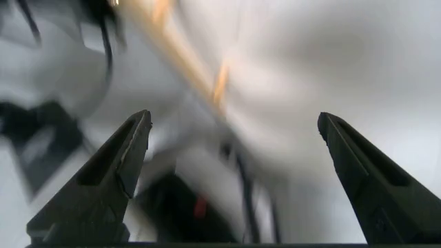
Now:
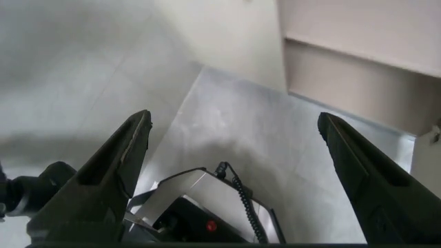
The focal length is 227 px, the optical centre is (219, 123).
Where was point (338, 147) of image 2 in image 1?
on the gripper
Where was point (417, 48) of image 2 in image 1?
out of view
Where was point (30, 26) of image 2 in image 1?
out of view
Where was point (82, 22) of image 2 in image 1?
out of view
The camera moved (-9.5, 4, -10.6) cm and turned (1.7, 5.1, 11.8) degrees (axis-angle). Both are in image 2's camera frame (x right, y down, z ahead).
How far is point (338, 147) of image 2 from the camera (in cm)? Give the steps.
Match in image 1: it moves with the camera, so can't triangulate
Depth ~ 10.4 cm
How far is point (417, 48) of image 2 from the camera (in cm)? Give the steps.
Match in image 1: out of view, so can't triangulate
Depth ~ 40.7 cm
